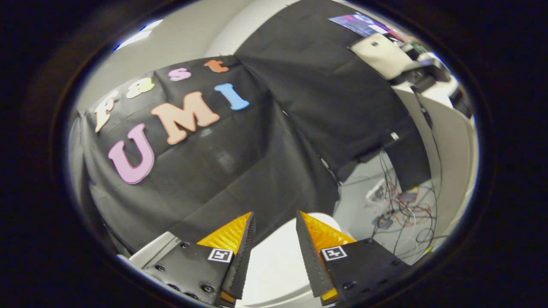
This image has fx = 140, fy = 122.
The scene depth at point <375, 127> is 81.6 centimeters.
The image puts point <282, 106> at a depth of 111.5 centimeters.
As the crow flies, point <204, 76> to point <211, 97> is 28.6 centimeters.
